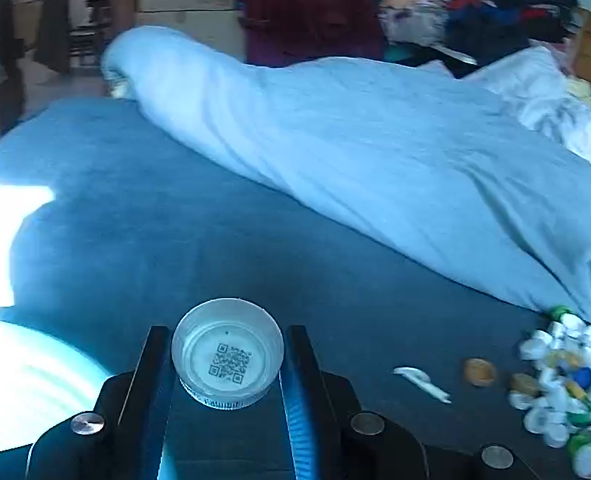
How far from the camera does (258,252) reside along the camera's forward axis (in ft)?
2.095

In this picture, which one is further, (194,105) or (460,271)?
(194,105)

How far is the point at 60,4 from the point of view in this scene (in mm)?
3143

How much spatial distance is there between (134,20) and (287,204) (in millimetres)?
1268

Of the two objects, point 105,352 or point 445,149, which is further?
point 445,149

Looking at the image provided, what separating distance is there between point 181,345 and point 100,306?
0.439 m

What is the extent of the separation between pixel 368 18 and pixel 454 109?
0.714 meters

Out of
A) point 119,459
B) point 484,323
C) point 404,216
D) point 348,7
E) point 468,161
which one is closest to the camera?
point 119,459

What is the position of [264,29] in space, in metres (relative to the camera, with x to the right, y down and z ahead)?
(-0.093, -0.778, 1.513)

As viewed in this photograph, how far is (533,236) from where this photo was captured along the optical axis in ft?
2.097

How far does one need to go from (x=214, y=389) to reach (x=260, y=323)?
2.1 cm

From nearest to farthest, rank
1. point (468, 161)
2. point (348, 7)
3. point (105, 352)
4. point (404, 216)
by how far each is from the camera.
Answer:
point (105, 352)
point (404, 216)
point (468, 161)
point (348, 7)

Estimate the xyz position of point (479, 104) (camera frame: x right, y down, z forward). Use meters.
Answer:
(0.558, -0.390, 1.197)

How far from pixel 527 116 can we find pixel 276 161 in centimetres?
84.4

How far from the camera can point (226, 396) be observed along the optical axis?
0.336 ft

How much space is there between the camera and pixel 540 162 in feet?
2.662

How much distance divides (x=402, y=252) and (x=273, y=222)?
0.211m

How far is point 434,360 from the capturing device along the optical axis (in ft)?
1.633

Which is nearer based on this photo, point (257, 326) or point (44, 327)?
point (257, 326)

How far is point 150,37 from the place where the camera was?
1.065 metres

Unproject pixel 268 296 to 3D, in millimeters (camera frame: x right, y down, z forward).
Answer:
(-34, 72, 558)

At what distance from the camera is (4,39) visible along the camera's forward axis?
1857mm

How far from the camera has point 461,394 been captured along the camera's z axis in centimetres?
45.5
